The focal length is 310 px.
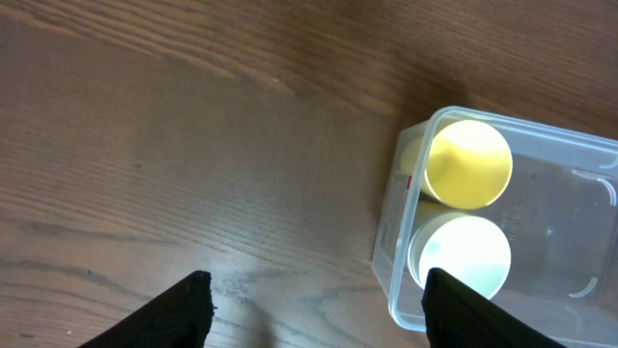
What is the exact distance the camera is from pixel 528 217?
36.5cm

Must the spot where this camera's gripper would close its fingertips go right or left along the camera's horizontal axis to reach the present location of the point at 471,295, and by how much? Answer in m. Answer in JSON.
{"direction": "right", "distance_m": 0.039}

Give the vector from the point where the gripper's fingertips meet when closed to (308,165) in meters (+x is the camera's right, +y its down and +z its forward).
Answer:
(-0.002, -0.043, 0.242)

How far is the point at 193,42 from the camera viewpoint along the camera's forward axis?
317 mm

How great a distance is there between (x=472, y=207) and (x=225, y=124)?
9.72 inches

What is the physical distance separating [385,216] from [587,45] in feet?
1.00

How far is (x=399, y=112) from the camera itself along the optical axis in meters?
0.34

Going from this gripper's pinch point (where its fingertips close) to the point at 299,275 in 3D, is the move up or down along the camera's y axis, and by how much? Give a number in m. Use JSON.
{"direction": "down", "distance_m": 0.077}

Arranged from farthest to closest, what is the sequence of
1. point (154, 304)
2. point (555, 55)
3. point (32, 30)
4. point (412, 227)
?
point (555, 55)
point (32, 30)
point (412, 227)
point (154, 304)

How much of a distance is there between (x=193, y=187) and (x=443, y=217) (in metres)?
0.24

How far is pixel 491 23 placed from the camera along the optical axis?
0.34m

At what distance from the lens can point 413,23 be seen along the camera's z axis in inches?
13.27

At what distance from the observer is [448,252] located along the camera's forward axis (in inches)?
9.70

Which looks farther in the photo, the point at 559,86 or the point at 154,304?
the point at 559,86

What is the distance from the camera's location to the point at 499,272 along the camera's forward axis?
0.25m

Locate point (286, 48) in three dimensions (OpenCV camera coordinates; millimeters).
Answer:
(-26, -131, 326)

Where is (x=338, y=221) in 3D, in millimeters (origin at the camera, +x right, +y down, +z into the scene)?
(29, 52, 345)

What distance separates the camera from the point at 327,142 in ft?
1.11

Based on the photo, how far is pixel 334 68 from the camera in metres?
0.33

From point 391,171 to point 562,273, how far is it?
24.9 cm

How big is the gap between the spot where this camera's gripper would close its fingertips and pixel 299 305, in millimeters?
276

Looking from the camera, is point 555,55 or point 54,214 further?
point 555,55

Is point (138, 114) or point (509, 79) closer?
point (138, 114)

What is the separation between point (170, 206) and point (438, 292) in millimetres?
302

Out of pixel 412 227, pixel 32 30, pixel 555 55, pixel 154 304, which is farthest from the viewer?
pixel 555 55

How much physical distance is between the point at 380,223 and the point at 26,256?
14.57 inches

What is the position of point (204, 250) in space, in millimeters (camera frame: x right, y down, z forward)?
(-114, 81, 333)
